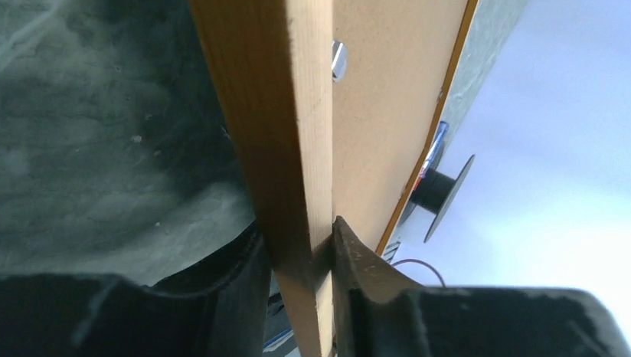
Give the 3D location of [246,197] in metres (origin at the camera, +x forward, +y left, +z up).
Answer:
(0.191, 0.040, -0.011)

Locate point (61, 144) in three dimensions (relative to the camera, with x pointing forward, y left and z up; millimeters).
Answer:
(99, 76, 10)

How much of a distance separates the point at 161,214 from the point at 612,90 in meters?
0.917

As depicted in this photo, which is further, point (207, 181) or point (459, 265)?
point (459, 265)

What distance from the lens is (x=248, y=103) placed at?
0.081m

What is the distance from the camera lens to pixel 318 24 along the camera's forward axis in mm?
72

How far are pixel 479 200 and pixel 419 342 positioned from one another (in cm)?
84.6

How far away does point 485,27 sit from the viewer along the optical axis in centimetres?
50.0

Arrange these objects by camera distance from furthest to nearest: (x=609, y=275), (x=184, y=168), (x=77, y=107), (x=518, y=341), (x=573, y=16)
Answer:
1. (x=573, y=16)
2. (x=609, y=275)
3. (x=184, y=168)
4. (x=77, y=107)
5. (x=518, y=341)

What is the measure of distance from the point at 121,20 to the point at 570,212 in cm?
87.5

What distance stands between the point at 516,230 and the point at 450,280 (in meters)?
0.192

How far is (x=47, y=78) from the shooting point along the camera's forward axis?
8.8cm

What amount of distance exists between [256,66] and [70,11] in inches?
2.20

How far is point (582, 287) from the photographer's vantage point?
0.692 meters

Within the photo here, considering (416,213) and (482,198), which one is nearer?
(482,198)

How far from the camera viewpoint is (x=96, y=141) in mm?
107

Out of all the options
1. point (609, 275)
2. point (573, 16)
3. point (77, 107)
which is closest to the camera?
point (77, 107)

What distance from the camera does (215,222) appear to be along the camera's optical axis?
7.06 inches

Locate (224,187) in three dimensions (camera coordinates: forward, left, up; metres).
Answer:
(0.171, 0.047, -0.005)

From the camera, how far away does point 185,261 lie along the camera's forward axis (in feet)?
0.571

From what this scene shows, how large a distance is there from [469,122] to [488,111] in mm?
48

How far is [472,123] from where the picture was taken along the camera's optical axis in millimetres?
804

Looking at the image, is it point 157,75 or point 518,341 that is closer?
point 518,341
